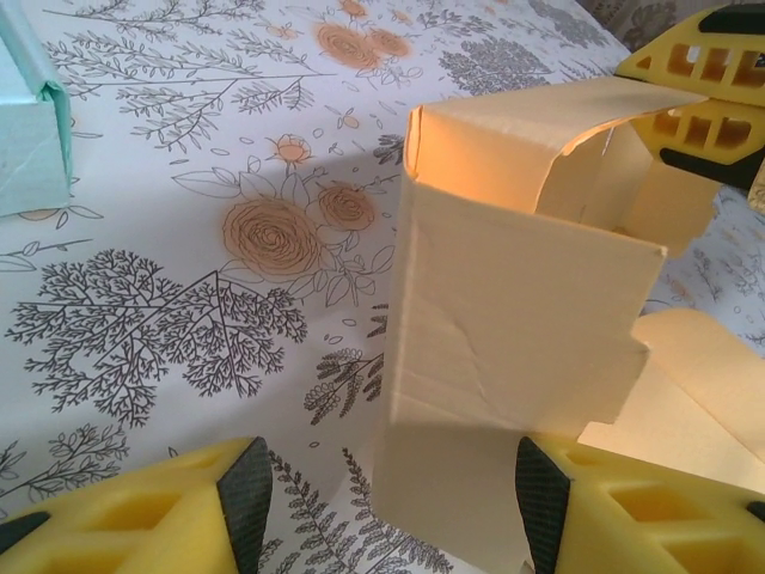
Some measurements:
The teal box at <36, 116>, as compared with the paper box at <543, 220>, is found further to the left in the image.
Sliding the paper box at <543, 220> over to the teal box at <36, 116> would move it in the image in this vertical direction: up.
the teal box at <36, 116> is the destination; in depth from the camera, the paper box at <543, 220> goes farther
